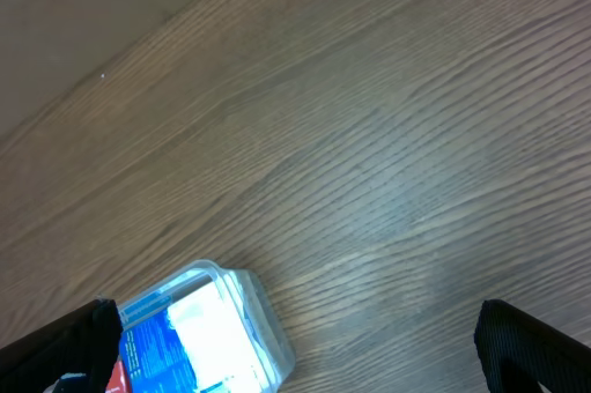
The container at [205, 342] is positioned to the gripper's left.
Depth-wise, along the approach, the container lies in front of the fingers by 0.188 m.
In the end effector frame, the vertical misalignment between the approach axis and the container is 0.214 m down.
